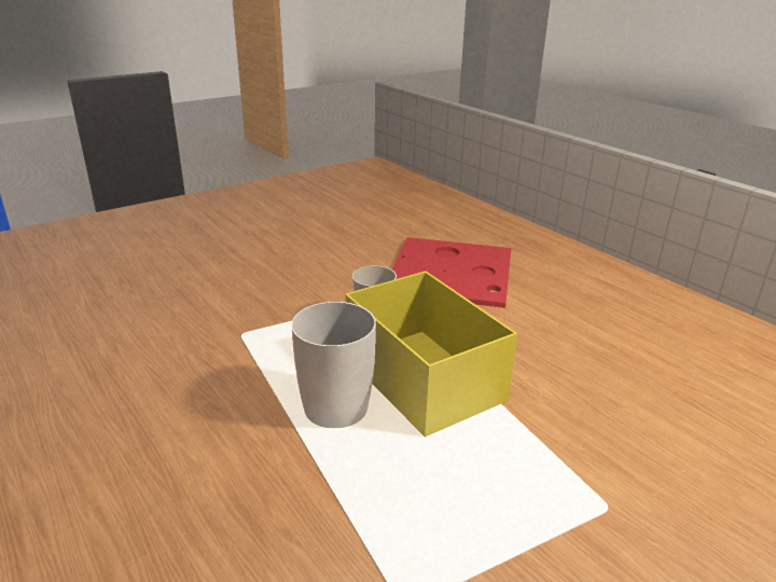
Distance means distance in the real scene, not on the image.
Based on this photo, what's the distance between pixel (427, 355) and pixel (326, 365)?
21.7 centimeters.

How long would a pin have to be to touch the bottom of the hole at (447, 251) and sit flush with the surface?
0.8 centimeters.

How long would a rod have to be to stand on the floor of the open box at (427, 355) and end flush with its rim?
9.6 centimeters.

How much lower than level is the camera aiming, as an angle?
29°.

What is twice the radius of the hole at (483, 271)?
3.9 centimeters.

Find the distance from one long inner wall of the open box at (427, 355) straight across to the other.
12.0 centimeters.

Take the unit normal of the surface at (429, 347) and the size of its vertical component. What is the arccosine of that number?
1°.

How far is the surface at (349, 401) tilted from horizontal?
84°.

